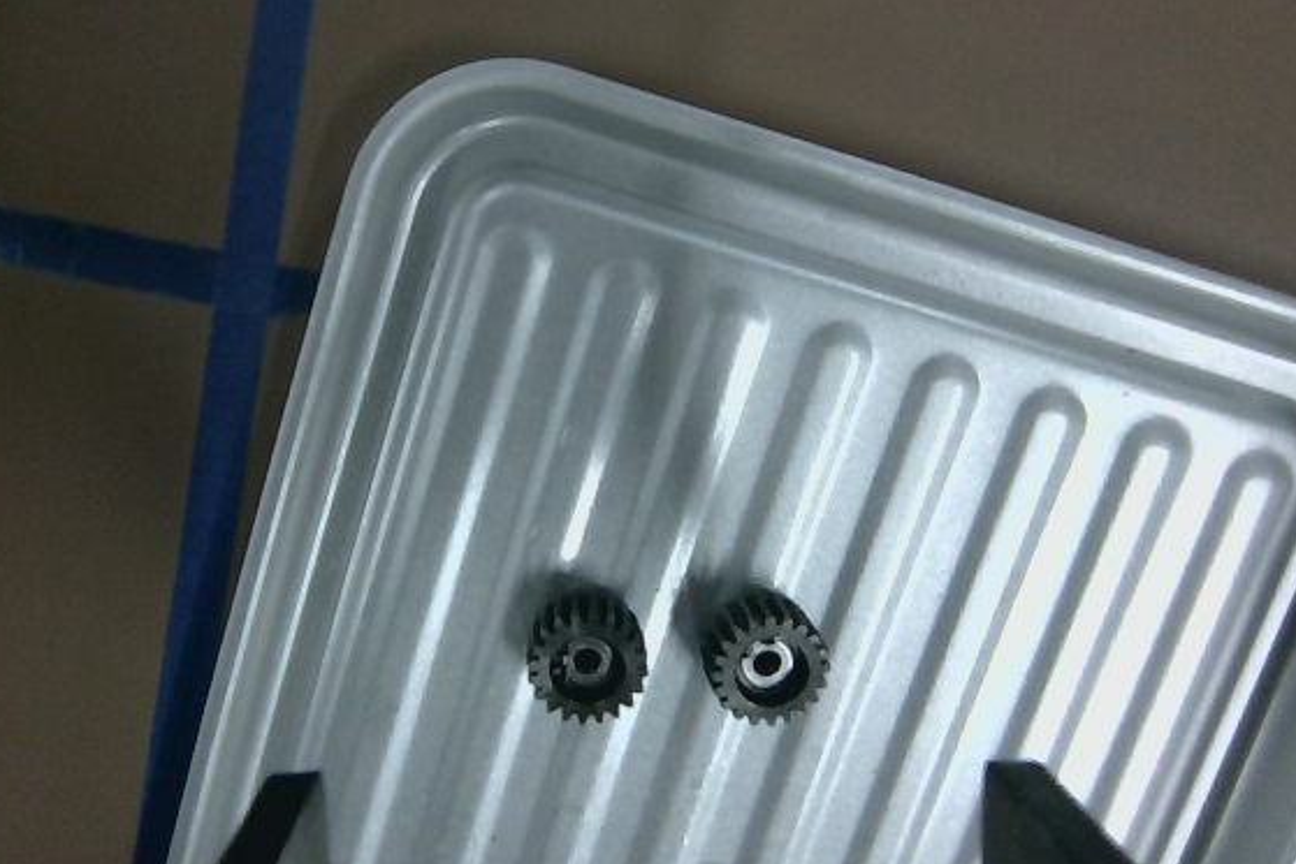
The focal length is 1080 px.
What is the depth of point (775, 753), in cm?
20.5
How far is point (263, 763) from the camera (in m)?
0.205
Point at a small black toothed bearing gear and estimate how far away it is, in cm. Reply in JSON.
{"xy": [587, 652], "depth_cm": 19.6}
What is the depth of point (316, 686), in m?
0.204
